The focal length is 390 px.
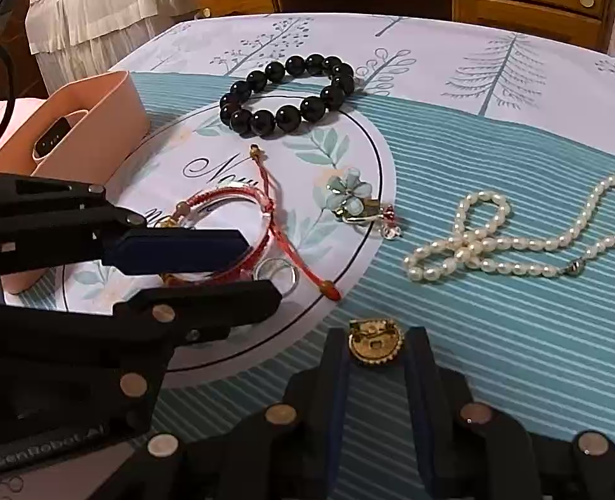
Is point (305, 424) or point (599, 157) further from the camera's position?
point (599, 157)

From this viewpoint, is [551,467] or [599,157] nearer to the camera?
[551,467]

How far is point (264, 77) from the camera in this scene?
10.24 inches

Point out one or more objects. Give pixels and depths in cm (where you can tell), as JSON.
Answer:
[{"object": "flower brooch", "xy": [351, 195], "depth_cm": 17.9}, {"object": "gold round brooch", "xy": [375, 340], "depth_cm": 13.1}, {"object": "black bead bracelet", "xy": [288, 94]}, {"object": "red cord bracelet", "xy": [233, 212]}, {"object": "ring", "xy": [271, 268]}, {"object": "pearl necklace", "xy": [534, 244]}]

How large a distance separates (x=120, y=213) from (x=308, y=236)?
0.266 feet

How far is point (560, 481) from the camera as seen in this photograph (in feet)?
0.178

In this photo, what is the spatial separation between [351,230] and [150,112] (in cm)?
22.3

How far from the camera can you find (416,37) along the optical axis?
0.276 meters

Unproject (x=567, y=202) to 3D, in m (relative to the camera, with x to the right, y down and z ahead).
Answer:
(0.118, -0.022, 0.148)

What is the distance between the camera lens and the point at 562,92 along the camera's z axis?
0.199 metres

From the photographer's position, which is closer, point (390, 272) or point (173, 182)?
point (390, 272)

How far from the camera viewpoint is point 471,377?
117 millimetres

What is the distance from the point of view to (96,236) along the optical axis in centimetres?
13.3

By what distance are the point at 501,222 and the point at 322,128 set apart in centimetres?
11.7

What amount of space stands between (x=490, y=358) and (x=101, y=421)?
4.68 inches

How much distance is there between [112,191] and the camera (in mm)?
234

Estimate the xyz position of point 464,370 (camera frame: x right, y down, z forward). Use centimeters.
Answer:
(5.2, 4.1, 11.9)

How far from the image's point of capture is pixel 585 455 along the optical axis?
0.176ft
